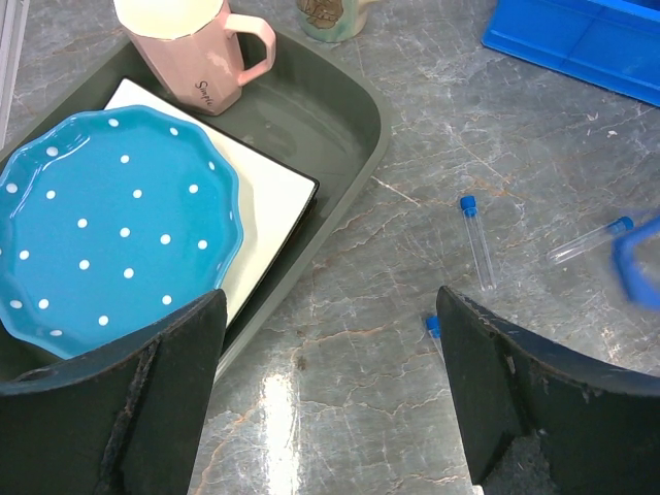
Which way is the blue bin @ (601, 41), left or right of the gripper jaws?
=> Right.
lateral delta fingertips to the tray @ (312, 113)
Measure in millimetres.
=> 20 millimetres to the left.
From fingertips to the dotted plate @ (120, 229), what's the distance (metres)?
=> 0.236 metres.
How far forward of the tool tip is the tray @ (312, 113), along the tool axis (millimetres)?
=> 275 millimetres.
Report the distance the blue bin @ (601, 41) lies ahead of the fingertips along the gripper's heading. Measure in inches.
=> 11.7 inches.
